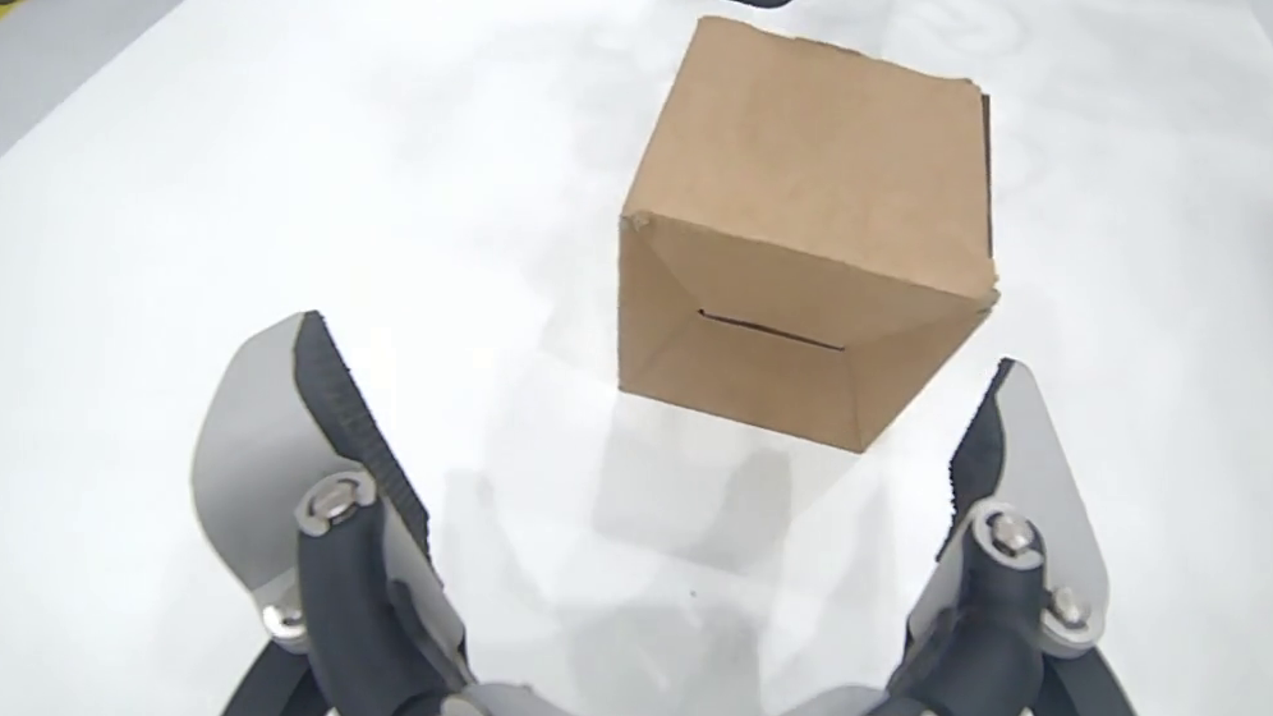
> Find the true width of the carton. (in inches) Format: JSON
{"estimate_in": 3.2}
